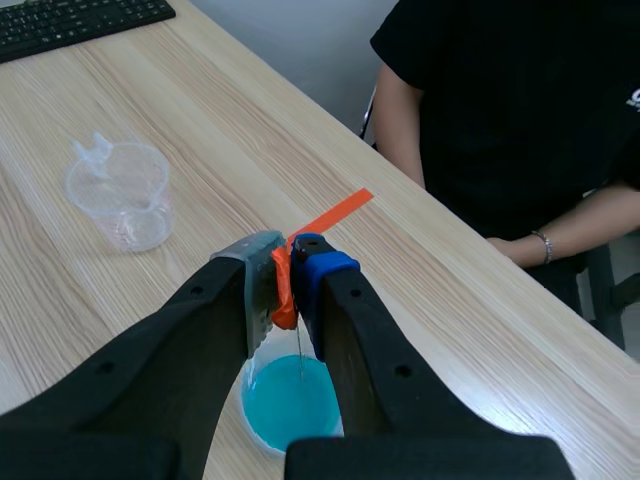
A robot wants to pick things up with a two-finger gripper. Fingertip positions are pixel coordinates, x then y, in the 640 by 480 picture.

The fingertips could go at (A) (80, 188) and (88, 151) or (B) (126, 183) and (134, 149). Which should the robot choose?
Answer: B

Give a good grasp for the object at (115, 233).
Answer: [[146, 204], [191, 204]]

